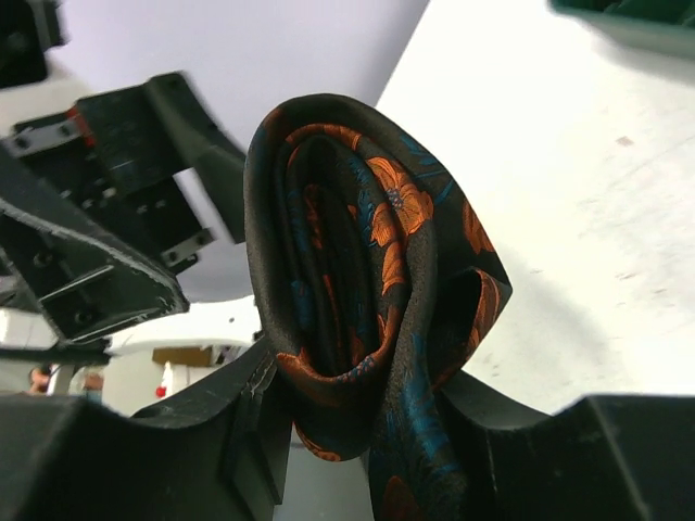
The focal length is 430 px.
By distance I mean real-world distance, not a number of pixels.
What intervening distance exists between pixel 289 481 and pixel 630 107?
0.720 metres

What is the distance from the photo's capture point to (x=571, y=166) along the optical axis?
389 millimetres

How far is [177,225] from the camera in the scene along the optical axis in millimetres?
243

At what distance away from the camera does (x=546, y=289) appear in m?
0.389

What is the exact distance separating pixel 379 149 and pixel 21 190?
148 mm

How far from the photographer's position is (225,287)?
0.887m

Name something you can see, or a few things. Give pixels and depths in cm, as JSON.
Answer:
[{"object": "loose coil", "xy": [358, 271], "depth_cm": 11.6}]

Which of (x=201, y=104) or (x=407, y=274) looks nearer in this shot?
(x=407, y=274)

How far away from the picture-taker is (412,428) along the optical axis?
0.267 ft

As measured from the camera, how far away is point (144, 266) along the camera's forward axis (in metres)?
0.160

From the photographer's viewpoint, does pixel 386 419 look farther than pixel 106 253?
No

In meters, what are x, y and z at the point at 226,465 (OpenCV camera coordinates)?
(-0.017, 0.030, 0.061)

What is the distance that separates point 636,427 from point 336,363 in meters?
0.081

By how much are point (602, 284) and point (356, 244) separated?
31.0 centimetres

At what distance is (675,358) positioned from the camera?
0.297m

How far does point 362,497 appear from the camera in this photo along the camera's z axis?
56.1cm

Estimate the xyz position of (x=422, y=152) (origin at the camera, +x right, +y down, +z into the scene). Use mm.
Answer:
(23, -31, 124)

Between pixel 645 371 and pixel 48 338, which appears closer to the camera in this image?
pixel 645 371
